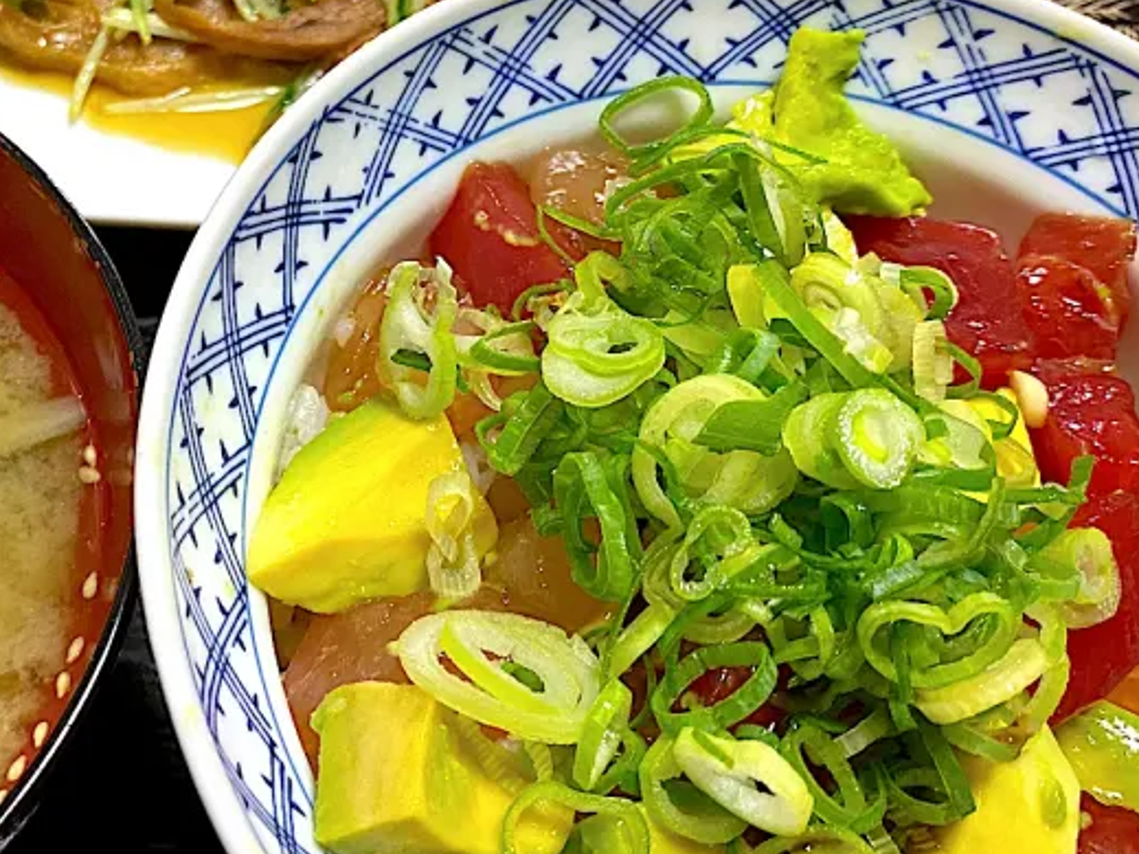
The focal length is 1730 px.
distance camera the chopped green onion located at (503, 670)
Roughly 223 mm from the viewpoint.
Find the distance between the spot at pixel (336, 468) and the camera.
Roughly 242 mm from the viewpoint.
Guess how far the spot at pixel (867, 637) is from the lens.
Its depth is about 219 mm.
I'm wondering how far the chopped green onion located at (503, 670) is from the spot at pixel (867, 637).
Just about 46 mm.
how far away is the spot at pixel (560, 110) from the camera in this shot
Its depth is about 279 mm.
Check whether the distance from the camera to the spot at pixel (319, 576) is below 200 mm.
no
